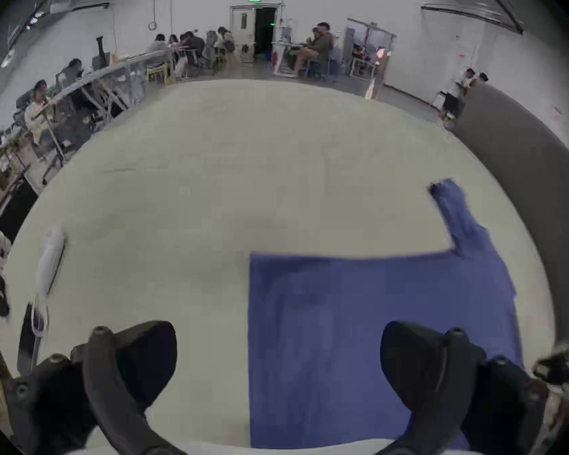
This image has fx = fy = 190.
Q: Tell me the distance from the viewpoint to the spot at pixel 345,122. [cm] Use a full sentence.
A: The distance from the camera to the spot at pixel 345,122 is 55.2 cm.
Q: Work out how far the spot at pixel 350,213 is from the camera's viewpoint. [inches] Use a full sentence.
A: The camera sees the spot at pixel 350,213 at a depth of 11.9 in.
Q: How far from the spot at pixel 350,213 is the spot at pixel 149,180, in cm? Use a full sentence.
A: A string stretched from the spot at pixel 149,180 to the spot at pixel 350,213 would measure 37.5 cm.
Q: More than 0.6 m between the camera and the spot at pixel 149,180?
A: no
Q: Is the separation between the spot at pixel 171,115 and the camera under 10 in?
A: no
